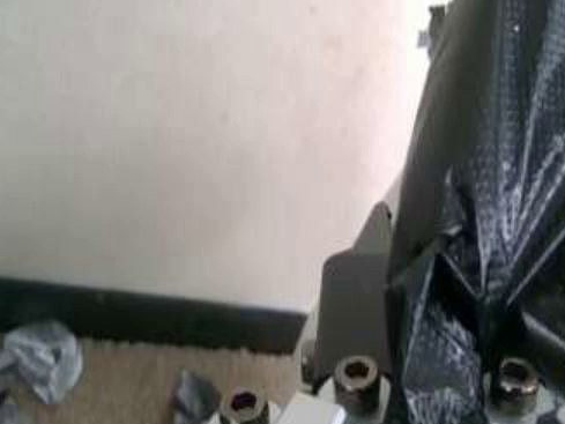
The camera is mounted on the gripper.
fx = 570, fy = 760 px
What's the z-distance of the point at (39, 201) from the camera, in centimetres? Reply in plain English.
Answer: The camera is separated from the point at (39, 201) by 42.5 centimetres.
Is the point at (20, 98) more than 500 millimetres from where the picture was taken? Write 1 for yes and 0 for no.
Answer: 0
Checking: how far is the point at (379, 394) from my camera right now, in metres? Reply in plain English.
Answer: The depth of the point at (379, 394) is 0.100 metres.
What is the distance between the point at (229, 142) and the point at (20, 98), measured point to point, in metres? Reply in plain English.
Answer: Measured in 3D, the distance from the point at (229, 142) to the point at (20, 98) is 0.131 metres.
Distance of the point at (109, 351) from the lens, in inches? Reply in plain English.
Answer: Relative to the camera, the point at (109, 351) sits at a depth of 21.1 inches.
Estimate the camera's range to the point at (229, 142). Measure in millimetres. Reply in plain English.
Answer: The camera sees the point at (229, 142) at a depth of 415 millimetres.
